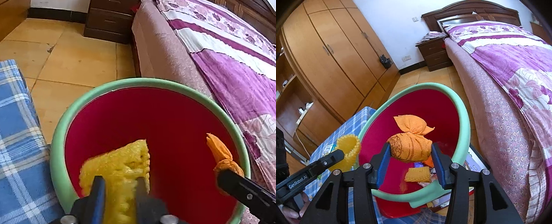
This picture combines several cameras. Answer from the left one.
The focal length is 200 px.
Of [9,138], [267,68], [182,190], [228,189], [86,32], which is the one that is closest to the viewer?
[228,189]

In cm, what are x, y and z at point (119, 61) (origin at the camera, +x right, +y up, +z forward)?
(-13.7, 39.0, 152.1)

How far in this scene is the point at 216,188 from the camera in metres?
0.267

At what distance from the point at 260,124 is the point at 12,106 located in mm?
545

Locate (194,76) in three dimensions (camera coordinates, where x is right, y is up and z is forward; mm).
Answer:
(201, 127, 691)

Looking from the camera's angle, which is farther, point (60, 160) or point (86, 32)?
point (86, 32)

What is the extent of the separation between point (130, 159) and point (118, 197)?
27 mm

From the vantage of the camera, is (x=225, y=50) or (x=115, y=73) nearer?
(x=225, y=50)

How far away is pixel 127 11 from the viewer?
1557mm

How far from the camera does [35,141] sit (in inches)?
7.94

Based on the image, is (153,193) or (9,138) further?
(153,193)

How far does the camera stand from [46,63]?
1246 millimetres

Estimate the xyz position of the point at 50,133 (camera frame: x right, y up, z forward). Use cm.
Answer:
(-41.0, -9.7, 87.6)

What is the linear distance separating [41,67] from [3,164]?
3.926 feet

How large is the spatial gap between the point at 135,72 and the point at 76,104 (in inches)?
48.59

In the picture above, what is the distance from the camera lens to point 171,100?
307 millimetres

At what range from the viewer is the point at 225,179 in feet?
0.524

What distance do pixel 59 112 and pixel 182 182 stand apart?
0.814 m

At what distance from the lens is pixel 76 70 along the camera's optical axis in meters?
1.279

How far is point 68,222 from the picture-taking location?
6.8 cm

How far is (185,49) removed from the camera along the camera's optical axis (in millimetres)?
856

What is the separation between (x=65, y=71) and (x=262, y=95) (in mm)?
1129

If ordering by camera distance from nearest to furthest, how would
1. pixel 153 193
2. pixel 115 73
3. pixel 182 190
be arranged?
pixel 182 190, pixel 153 193, pixel 115 73
